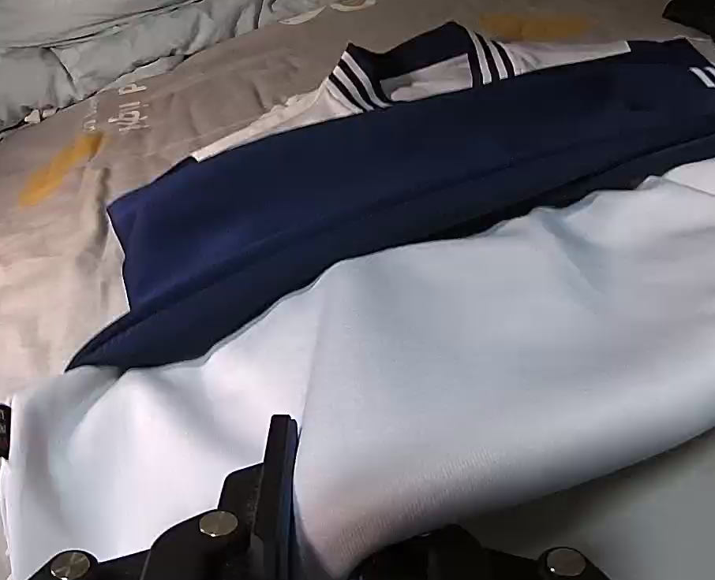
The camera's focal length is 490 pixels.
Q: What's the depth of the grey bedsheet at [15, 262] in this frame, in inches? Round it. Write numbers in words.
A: thirteen inches
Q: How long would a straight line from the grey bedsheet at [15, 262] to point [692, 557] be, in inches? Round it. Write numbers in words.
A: nineteen inches
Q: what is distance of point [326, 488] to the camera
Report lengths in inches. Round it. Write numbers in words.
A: three inches
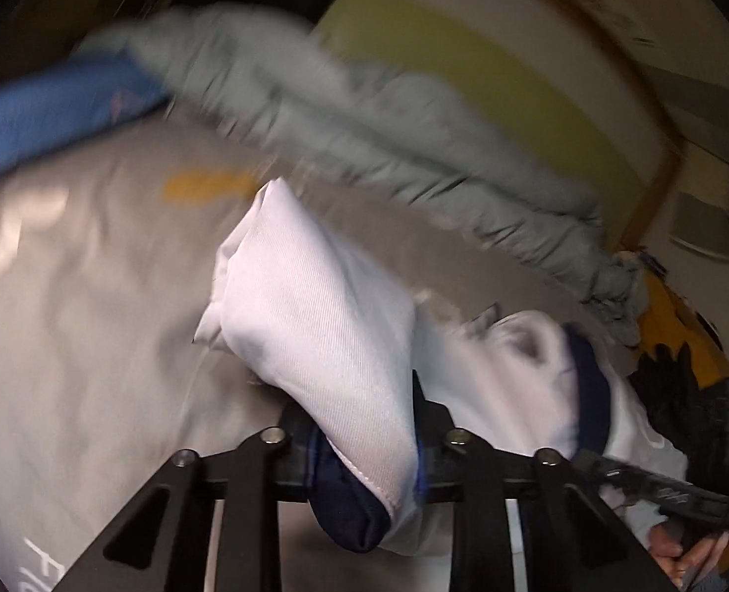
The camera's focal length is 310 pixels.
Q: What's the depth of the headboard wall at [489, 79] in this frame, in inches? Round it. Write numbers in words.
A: twenty-eight inches
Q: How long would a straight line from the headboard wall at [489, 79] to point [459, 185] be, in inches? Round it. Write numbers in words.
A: twenty-one inches
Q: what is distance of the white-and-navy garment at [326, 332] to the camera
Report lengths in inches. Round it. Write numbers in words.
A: four inches
